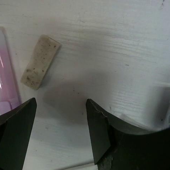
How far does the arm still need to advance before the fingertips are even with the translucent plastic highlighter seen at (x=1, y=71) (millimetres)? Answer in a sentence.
The fingertips would come level with the translucent plastic highlighter seen at (x=1, y=71) after a forward move of 21 millimetres.
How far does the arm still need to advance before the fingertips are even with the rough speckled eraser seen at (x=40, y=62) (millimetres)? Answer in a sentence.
The fingertips would come level with the rough speckled eraser seen at (x=40, y=62) after a forward move of 23 millimetres.
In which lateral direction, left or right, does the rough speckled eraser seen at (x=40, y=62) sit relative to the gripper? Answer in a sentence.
Relative to the end effector, the rough speckled eraser seen at (x=40, y=62) falls on the left.
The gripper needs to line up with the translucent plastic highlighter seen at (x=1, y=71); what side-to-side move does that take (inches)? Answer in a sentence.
Taken left-right from the claw, the translucent plastic highlighter seen at (x=1, y=71) is located 2.4 inches to the left.
